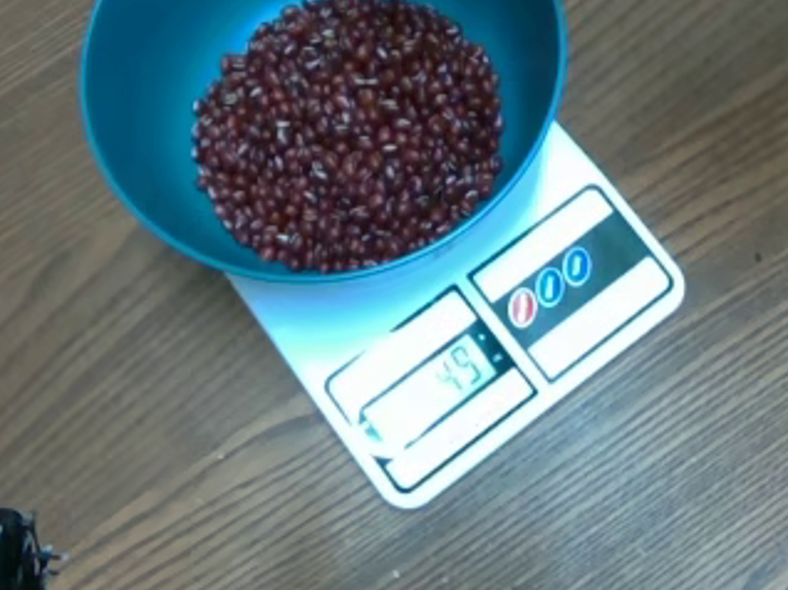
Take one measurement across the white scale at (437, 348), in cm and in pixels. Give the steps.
Physical size: about 15.3 cm
Opposite edges: (315, 400), (614, 187)
Size in the image = sqrt((614 - 315)^2 + (400 - 187)^2) = 367 px
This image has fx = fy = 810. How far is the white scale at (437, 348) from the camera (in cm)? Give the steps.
Distance from the camera = focal length * physical size / size in the image = 810 * 15.3 / 367 = 33.8 cm
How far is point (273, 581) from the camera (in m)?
0.33
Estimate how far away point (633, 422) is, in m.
0.34
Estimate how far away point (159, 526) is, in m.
0.34
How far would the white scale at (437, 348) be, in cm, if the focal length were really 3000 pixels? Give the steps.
Distance from the camera = focal length * physical size / size in the image = 3000 * 15.3 / 367 = 125.1 cm
